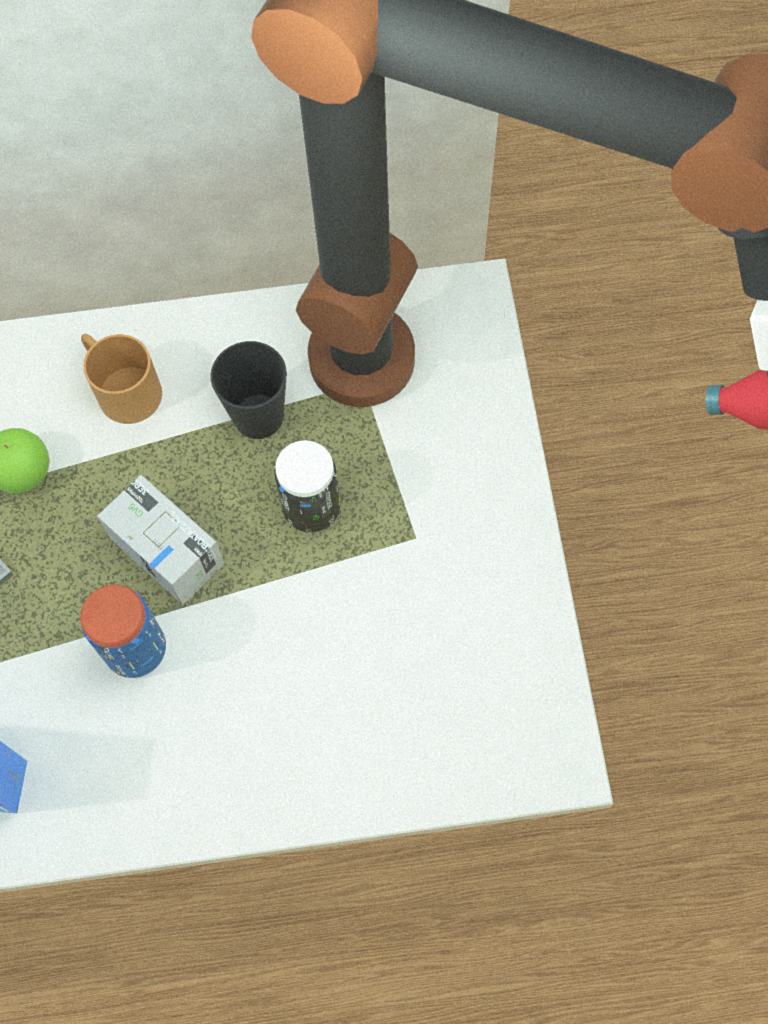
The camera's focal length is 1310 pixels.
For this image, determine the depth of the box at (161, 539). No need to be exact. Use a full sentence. From the lens, the box at (161, 539) is about 1.5 m away.
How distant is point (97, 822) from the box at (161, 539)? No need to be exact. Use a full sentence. The segment joining the box at (161, 539) and point (97, 822) has a length of 0.3 m.
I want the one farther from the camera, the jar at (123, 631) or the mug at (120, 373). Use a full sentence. As for the jar at (123, 631) and the mug at (120, 373), the farther away is the mug.
